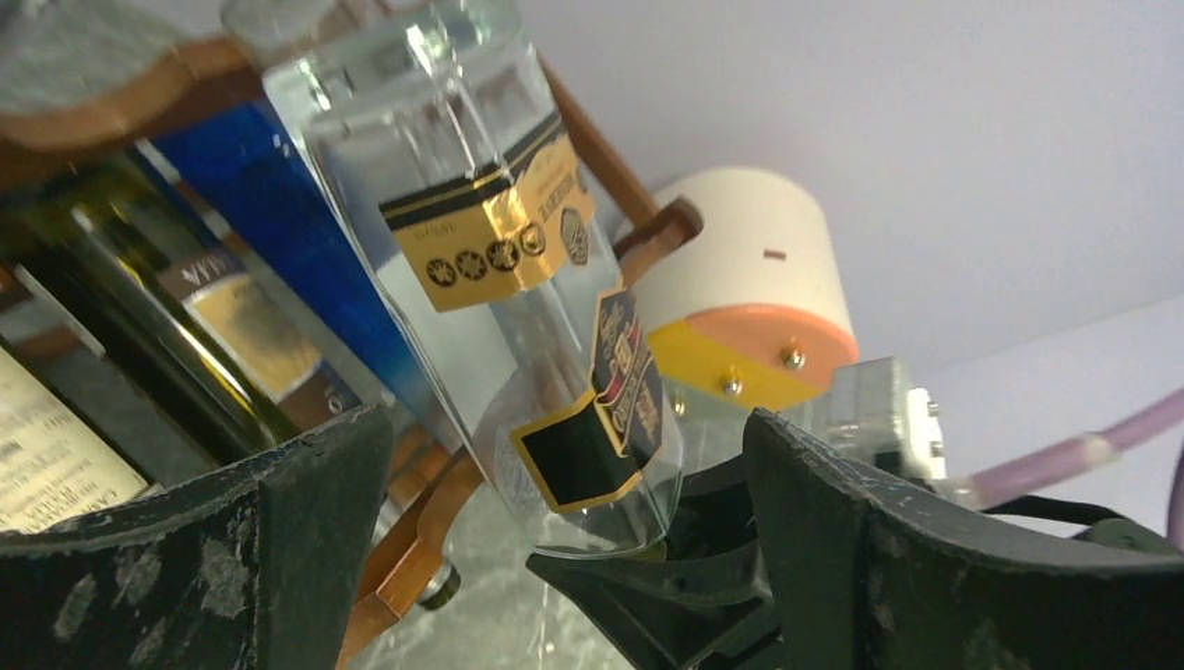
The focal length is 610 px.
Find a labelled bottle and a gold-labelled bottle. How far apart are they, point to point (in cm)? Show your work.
Labelled bottle: at (441, 152), depth ≈ 15.3 cm
Gold-labelled bottle: at (109, 251), depth ≈ 25.8 cm
Difference across the image ≈ 17.1 cm
Depth difference = 25.8 − 15.3 = 10.5 cm
Straight-line distance = √(difference across the image² + depth difference²) = √(17.1² + 10.5²) = 20.1 cm
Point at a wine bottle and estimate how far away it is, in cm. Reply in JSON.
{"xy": [67, 473], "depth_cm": 22.2}
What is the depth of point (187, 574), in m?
0.071
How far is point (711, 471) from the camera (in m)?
0.275
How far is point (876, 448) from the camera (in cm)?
18.4
